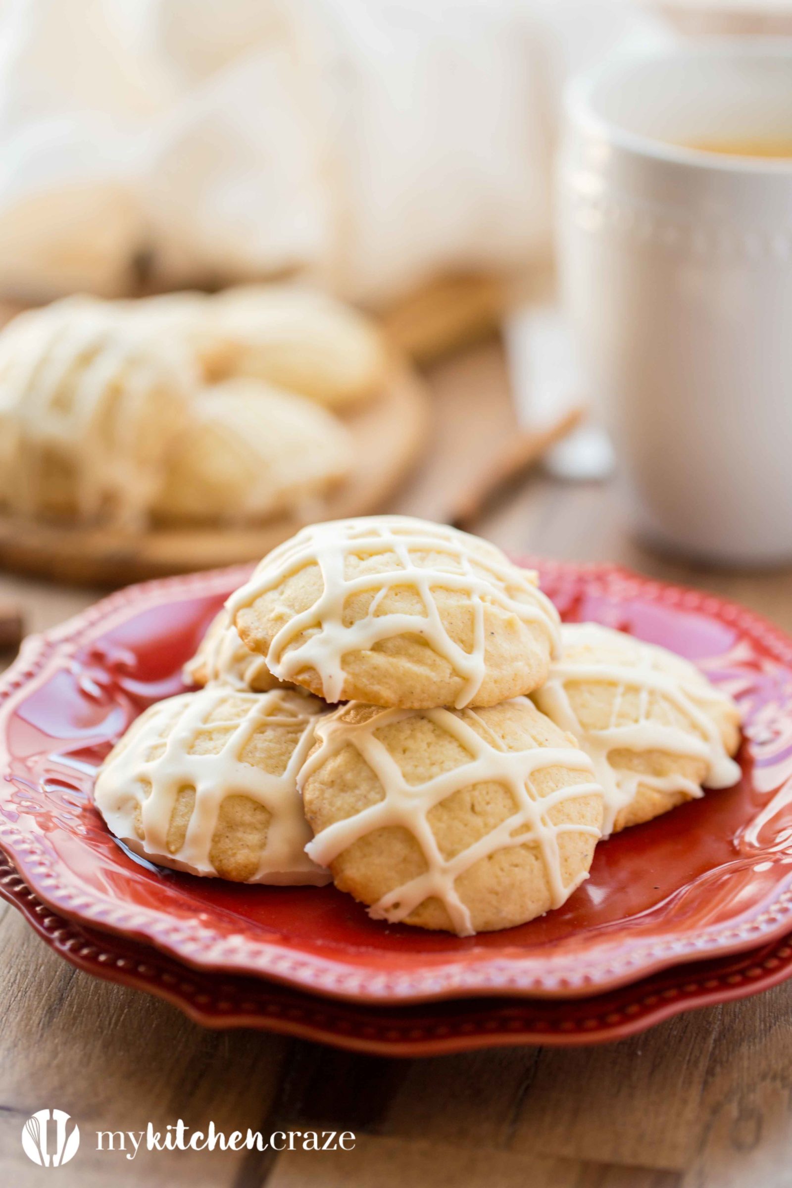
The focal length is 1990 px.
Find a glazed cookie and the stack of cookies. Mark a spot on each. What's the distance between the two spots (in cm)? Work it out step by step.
Glazed cookie: pixel (397, 616), depth ≈ 38.6 cm
Stack of cookies: pixel (413, 734), depth ≈ 39.2 cm
Gap in the image plane ≈ 2.4 cm
Depth gap = 39.2 - 38.6 = 0.6 cm
Total distance = √(gap in the image plane² + depth gap²) = √(2.4² + 0.6²) = 2.5 cm
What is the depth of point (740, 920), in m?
0.37
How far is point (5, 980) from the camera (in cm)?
40.2
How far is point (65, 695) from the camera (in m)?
0.45
